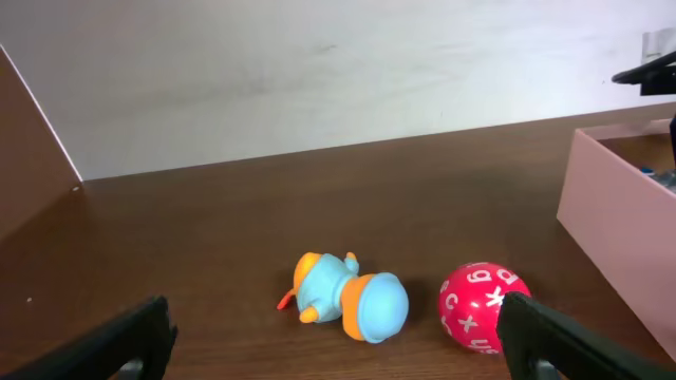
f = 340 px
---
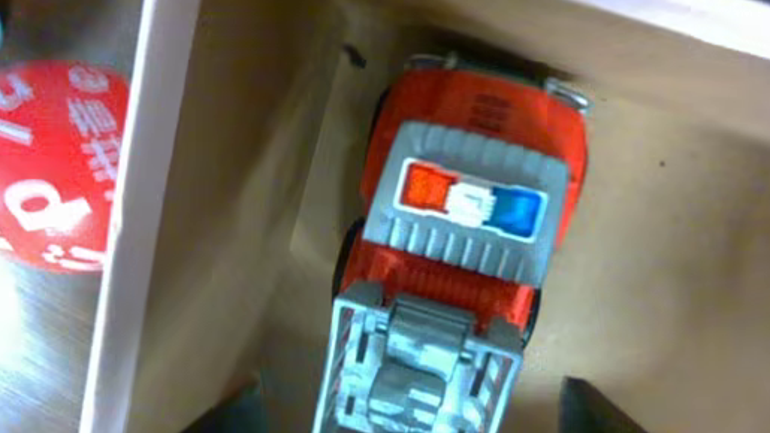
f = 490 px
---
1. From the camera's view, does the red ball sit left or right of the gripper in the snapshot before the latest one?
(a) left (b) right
b
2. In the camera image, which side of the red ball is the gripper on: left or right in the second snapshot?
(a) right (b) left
a
